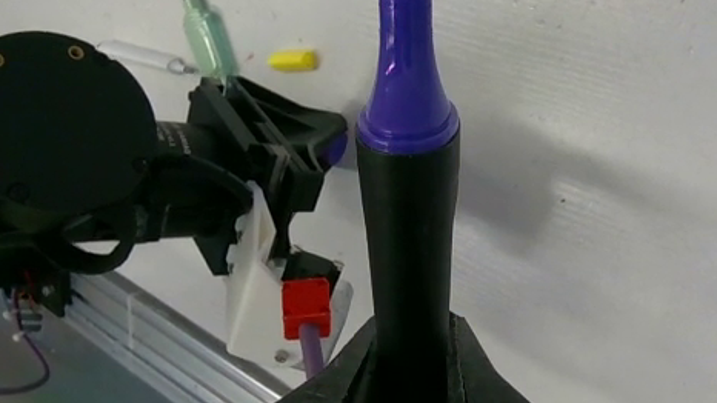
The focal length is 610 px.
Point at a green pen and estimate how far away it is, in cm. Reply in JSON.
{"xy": [203, 36], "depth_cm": 41.8}
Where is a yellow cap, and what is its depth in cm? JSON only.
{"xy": [291, 59], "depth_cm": 38.9}
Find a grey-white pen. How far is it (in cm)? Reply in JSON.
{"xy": [142, 54], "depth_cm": 46.9}
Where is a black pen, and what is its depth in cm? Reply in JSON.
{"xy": [408, 276], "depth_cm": 10.3}
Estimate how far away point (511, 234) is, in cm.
35.0
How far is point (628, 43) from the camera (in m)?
0.29
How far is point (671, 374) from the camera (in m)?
0.32
